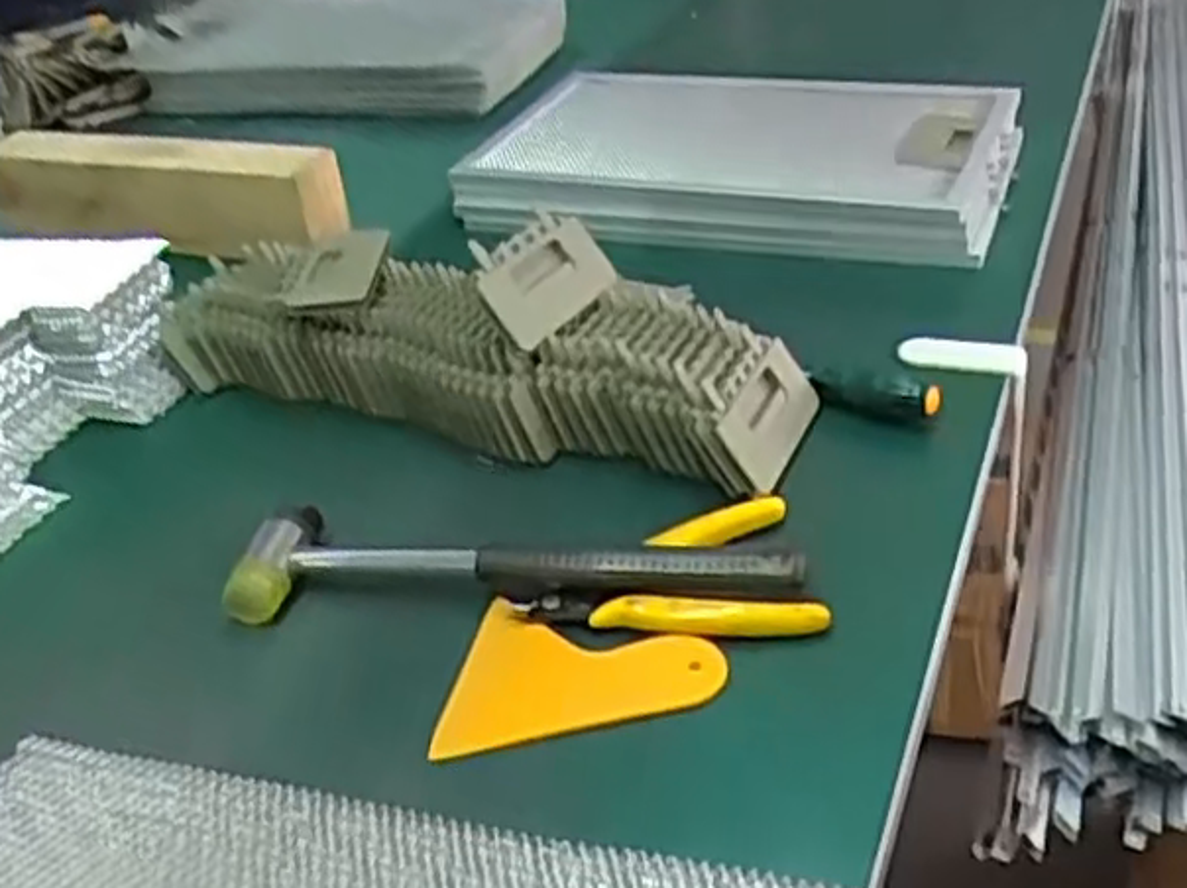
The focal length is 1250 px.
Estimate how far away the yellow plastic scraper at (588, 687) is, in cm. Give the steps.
Edges: (435, 725), (728, 662)
True size ≈ 11.3 cm
Size in pixels = √((728 - 435)² + (725 - 662)²) = 300 px
Depth = focal length × true size / size in pixels = 1250 × 11.3 / 300 = 47.1 cm
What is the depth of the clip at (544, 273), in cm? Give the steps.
Edges: (487, 306), (587, 231)
True size ≈ 6.1 cm
Size in pixels = √((587 - 487)² + (306 - 231)²) = 125 px
Depth = focal length × true size / size in pixels = 1250 × 6.1 / 125 = 61.0 cm
